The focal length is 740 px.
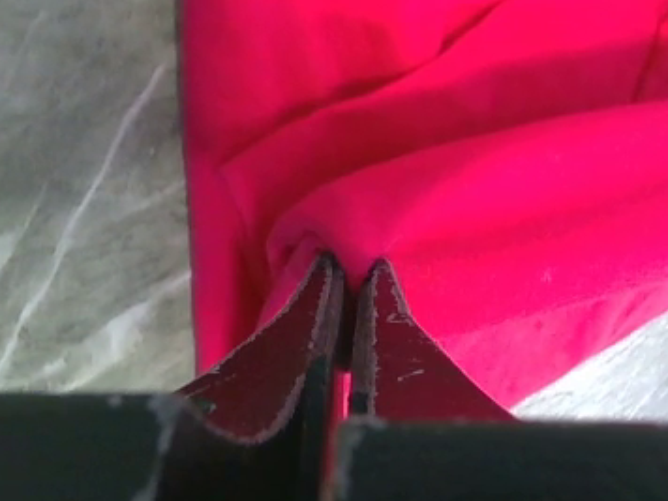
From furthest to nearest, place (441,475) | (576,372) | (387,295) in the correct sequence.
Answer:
(576,372) > (387,295) > (441,475)

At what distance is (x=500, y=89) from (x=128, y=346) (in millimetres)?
129

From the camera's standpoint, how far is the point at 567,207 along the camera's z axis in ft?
0.570

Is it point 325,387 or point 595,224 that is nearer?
point 325,387

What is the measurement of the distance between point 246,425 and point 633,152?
0.144 meters

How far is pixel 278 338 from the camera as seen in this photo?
100 mm

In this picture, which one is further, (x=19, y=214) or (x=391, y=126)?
(x=391, y=126)

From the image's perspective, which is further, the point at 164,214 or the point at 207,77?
the point at 164,214

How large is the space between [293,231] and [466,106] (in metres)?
0.079

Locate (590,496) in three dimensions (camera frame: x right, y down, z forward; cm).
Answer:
(1.1, 1.1, 3.2)

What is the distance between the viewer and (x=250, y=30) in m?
0.161

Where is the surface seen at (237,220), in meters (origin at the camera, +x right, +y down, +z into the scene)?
(-0.024, -0.008, 0.189)

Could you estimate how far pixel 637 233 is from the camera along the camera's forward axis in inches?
7.12

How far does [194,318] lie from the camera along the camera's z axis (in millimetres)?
213

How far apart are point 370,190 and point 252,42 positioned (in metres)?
0.043

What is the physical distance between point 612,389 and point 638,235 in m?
0.348

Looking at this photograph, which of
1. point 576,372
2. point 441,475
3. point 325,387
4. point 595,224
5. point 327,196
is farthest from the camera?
point 576,372

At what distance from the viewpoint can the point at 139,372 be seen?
214 millimetres

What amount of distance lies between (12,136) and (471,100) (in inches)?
4.82

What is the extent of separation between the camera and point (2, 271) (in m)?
0.170

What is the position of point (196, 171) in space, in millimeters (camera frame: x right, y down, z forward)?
(-33, -19, 180)

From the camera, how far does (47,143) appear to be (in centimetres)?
15.8

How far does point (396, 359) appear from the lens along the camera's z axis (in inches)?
3.63
